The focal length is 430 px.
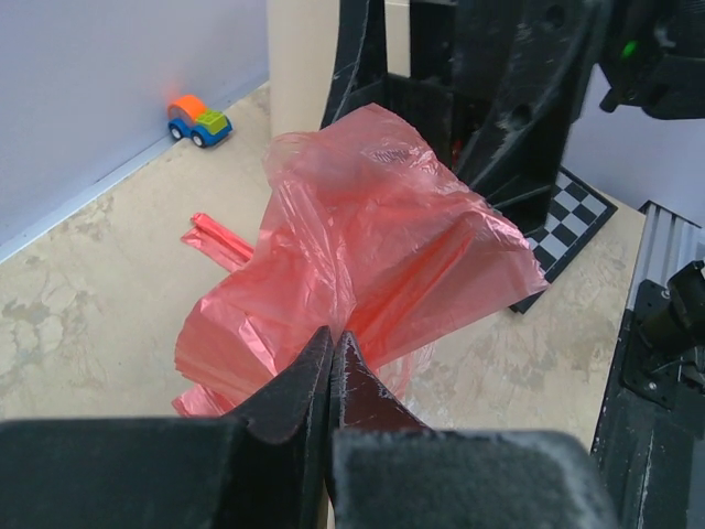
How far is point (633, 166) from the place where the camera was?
74.9cm

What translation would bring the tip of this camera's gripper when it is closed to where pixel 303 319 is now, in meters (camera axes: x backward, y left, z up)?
(-0.008, 0.012, 0.006)

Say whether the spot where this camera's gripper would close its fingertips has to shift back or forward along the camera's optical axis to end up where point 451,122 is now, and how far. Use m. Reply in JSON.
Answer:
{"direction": "forward", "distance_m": 0.060}

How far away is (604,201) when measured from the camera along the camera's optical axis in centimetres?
73.0

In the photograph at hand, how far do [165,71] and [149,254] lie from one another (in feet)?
0.904

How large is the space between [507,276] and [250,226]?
0.498 metres

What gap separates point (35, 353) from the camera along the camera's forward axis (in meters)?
0.454

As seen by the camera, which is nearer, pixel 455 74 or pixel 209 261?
pixel 455 74

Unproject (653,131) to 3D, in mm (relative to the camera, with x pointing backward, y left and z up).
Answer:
(-695, -482, 223)

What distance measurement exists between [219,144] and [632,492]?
71.7 cm

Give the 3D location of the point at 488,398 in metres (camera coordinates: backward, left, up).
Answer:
(-0.519, -0.157, -0.158)

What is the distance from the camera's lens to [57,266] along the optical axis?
512 mm

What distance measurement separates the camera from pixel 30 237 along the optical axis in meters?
0.527

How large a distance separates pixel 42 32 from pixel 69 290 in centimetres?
28.0

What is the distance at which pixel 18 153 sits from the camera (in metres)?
0.491

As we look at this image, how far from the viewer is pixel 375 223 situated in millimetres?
151

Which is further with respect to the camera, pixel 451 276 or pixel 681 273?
pixel 681 273

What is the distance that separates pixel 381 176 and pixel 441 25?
0.104 m

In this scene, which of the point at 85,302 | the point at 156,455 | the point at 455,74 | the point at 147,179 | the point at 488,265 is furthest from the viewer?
the point at 147,179

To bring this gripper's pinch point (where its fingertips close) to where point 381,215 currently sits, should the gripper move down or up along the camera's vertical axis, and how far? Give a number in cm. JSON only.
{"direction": "up", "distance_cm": 4.3}

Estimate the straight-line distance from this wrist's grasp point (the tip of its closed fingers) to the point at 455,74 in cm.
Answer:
13.3

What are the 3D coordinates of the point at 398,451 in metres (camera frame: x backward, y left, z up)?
(-0.033, -0.003, -0.014)

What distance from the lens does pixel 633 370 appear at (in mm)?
566

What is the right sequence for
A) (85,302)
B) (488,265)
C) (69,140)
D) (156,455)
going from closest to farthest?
(156,455)
(488,265)
(85,302)
(69,140)

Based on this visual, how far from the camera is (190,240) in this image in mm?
563

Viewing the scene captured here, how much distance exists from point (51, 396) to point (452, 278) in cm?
47.1

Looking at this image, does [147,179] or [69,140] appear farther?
[147,179]
